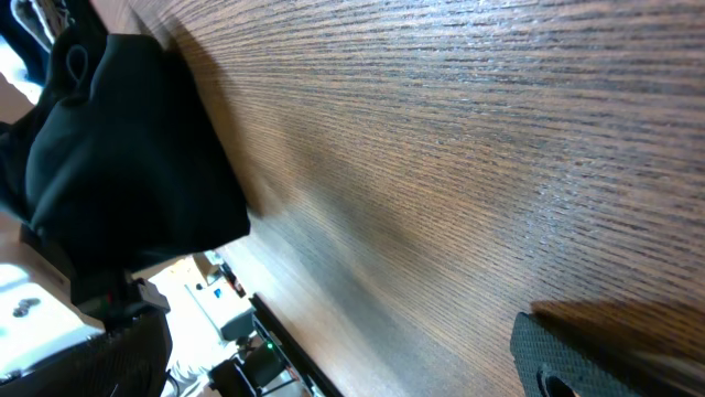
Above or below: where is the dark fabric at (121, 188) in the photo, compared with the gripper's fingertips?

Above.

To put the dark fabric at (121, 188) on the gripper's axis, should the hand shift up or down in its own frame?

Down.

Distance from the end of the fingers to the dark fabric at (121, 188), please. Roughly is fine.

9 inches.

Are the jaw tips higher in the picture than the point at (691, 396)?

Yes.

